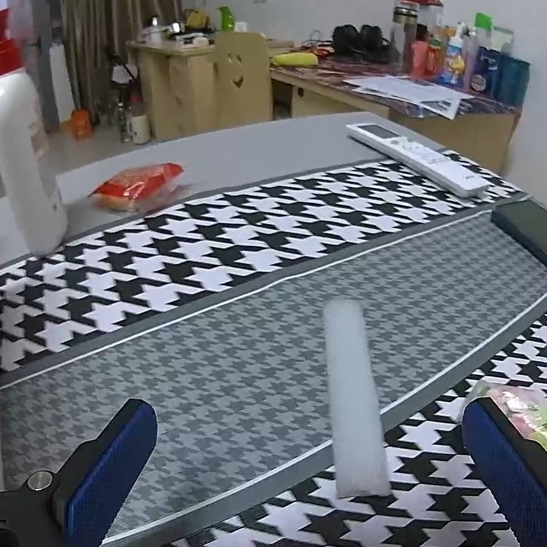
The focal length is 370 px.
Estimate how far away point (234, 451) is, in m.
0.15
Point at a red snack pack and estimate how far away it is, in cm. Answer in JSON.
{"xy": [147, 188], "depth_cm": 26.5}
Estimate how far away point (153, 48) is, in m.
1.63
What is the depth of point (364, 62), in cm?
96.8
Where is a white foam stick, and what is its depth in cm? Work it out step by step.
Position in the image: (354, 402)
Edges: (329, 400), (377, 395)
Apparent size = √((377 − 329)² + (400 − 395)²) = 48 px
Real size ≈ 2.2 cm
Depth = focal length × real size / apparent size = 370 × 2.2 / 48 = 17.0 cm
